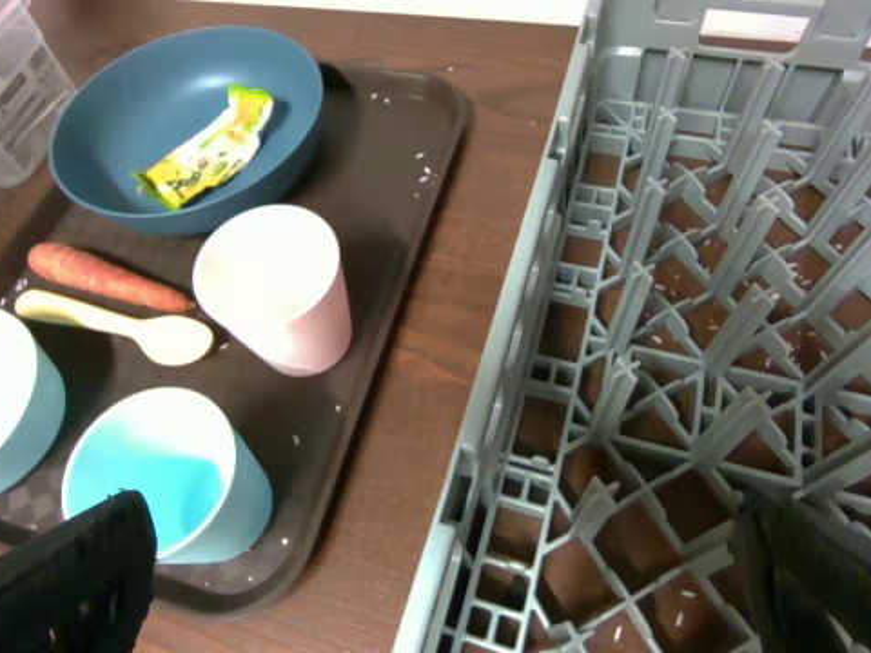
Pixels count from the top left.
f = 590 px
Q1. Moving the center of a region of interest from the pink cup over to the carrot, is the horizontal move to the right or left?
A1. left

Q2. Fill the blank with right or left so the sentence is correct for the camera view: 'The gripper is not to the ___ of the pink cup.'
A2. left

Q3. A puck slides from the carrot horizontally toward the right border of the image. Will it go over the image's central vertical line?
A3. yes

